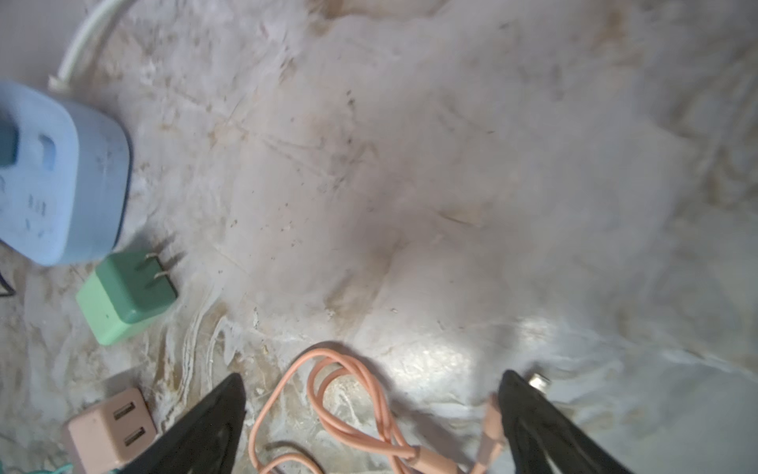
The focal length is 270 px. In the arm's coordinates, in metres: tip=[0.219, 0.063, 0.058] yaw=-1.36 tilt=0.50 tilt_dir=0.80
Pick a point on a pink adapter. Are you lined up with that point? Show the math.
Pink adapter: at (108, 431)
Going straight down, the gripper lands at: (400, 334)
Offset right in the picture ≈ -0.188 m
Offset up in the picture ≈ -0.074 m
Picture right, in the arm's axes = (cos(yaw), sin(yaw)) = (cos(-1.36), sin(-1.36)) = (0.209, -0.978)
Picture up, in the arm's axes = (-sin(yaw), cos(yaw)) = (0.978, 0.209)
Move = offset right × picture right + offset up × picture up = -0.188 × (0.209, -0.978) + (-0.074) × (0.978, 0.209) = (-0.112, 0.168) m
New position = tip + move = (0.219, 0.063) + (-0.112, 0.168) = (0.107, 0.231) m
Distance to move = √((-0.112)² + 0.168²) = 0.202 m
Lined up (within 0.02 m)? 0.202 ≥ 0.02, so no
